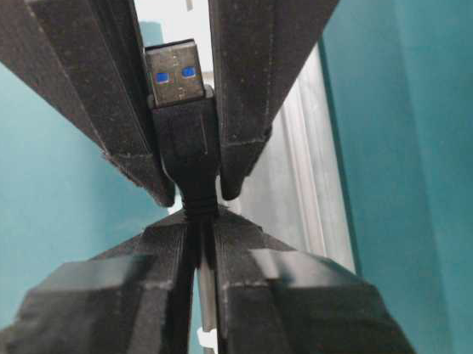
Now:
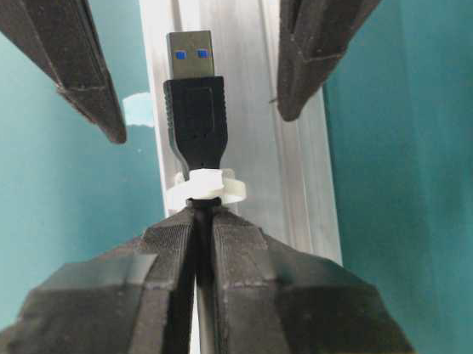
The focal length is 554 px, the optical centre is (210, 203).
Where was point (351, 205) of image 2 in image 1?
[338, 77]
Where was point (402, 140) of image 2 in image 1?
[382, 16]
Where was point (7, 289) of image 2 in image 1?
[31, 163]
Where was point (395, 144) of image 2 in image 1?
[375, 20]
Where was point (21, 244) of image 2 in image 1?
[43, 122]
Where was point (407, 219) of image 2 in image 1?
[390, 88]
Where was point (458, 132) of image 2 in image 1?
[435, 7]
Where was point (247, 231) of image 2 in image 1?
on the gripper
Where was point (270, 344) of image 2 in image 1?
on the gripper
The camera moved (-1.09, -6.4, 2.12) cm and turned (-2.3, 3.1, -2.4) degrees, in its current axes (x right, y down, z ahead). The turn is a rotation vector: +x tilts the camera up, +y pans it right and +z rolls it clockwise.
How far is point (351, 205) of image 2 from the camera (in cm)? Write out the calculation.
In image 1: (338, 77)
Lens distortion: small
Without the rotation = (338, 77) rotated by (2.3, -3.1, 2.4) degrees = (313, 60)
Parallax in y = 60 - 205 = -145 px
Pixels from centre = 60 - 203 = -143 px
Depth = (focal length · move down - pixels from centre · move ahead) / parallax = (554 · (-6.4) - (-143) · 2.12) / (-145) = (-3545.6 - (-303.16)) / (-145) = -3242.44 / (-145) = 22.4 cm
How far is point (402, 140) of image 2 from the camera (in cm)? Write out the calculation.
In image 1: (382, 16)
Lens distortion: small
Without the rotation = (382, 16) rotated by (2.3, -3.1, 2.4) degrees = (360, 1)
Parallax in y = 1 - 140 = -139 px
Pixels from centre = 1 - 203 = -202 px
Depth = (focal length · move down - pixels from centre · move ahead) / parallax = (554 · (-6.4) - (-202) · 2.12) / (-139) = (-3545.6 - (-428.24)) / (-139) = -3117.36 / (-139) = 22.4 cm
